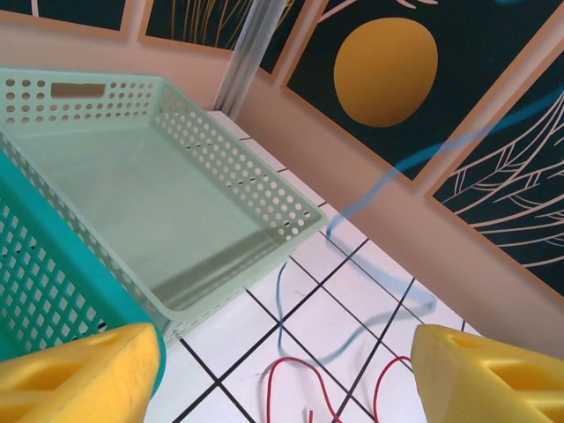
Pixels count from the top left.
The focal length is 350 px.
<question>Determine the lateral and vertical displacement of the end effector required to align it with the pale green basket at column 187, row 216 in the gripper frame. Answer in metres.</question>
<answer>0.120 to the left, 0.125 down</answer>
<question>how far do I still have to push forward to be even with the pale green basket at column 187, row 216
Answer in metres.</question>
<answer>0.319</answer>
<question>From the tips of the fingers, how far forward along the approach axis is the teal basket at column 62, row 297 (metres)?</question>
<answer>0.101</answer>
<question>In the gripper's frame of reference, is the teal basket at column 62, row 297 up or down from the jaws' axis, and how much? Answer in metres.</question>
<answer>0.071 down</answer>
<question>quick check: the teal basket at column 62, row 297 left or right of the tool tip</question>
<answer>left</answer>
